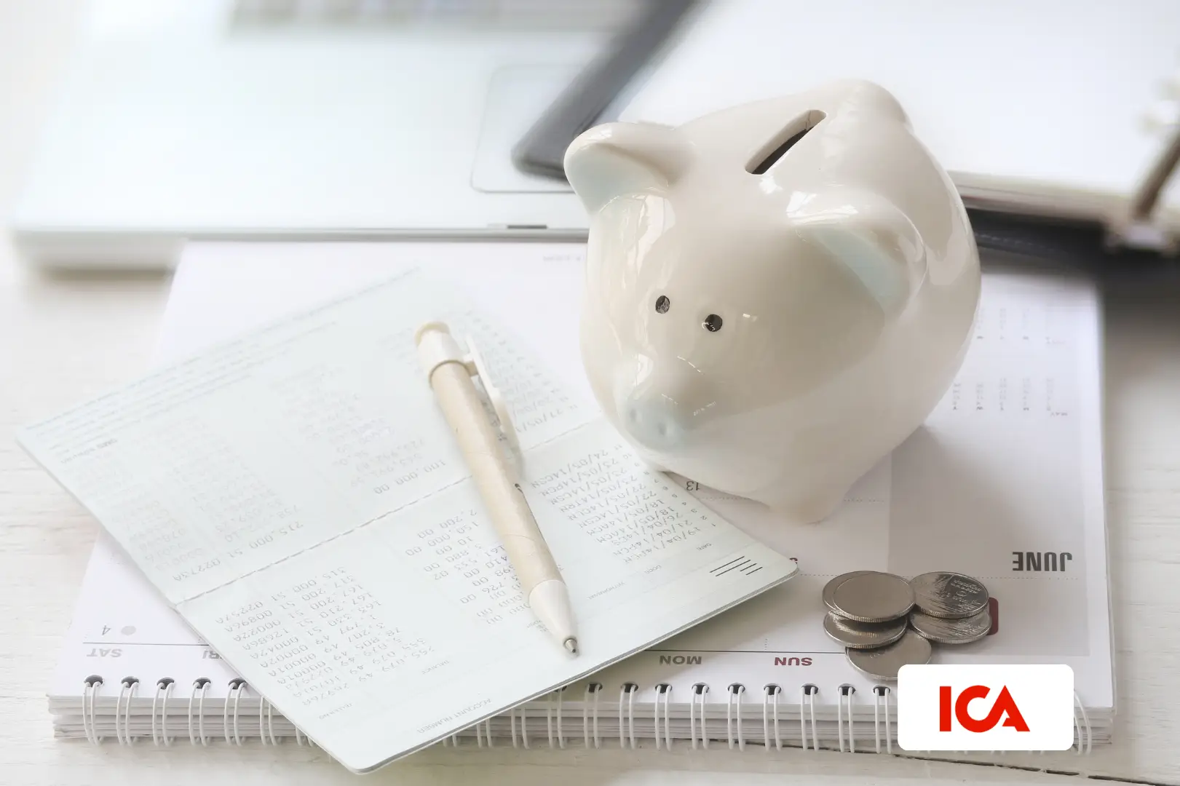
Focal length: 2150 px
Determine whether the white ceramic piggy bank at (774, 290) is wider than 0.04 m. yes
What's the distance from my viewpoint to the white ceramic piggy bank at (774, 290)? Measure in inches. 15.8 in
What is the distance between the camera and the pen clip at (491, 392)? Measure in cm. 46.7 cm
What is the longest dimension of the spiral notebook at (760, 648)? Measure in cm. 20.7 cm
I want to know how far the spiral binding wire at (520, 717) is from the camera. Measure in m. 0.417 m
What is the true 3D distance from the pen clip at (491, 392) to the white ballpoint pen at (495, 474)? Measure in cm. 2.4 cm
